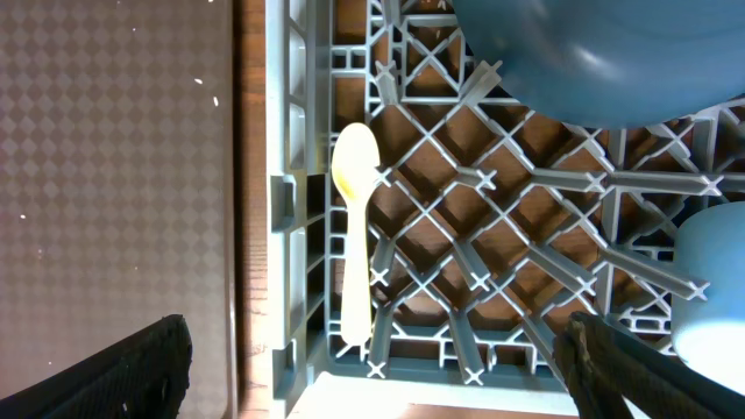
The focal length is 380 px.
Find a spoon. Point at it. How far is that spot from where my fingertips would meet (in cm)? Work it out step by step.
Where the fingertips would meet: at (368, 346), depth ≈ 9.5 cm
Spoon: at (355, 161), depth ≈ 25.6 cm
Ahead = object depth - fingertip depth = 25.6 - 9.5 = 16.1 cm
Right of the fingertips ≈ -0.9 cm
Down from the fingertips ≈ -6.6 cm
Straight-line distance = √(ahead² + right² + down²) = √(16.1² + (-0.9)² + (-6.6)²) = 17.4 cm
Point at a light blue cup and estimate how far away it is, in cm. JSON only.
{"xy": [710, 240], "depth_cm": 20.6}
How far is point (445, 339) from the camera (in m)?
0.278
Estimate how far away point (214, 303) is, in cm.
31.0
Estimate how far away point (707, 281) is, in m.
0.185
